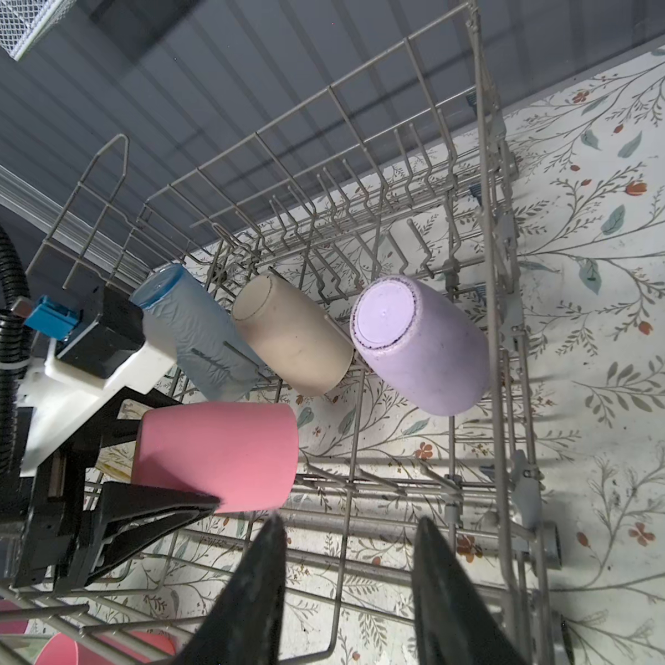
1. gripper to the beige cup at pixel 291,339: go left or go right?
left
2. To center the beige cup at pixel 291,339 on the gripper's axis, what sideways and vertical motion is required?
left: 0.046 m, then down: 0.068 m
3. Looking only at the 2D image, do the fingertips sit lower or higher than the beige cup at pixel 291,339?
lower
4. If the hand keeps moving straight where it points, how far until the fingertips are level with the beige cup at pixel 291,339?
approximately 0.219 m
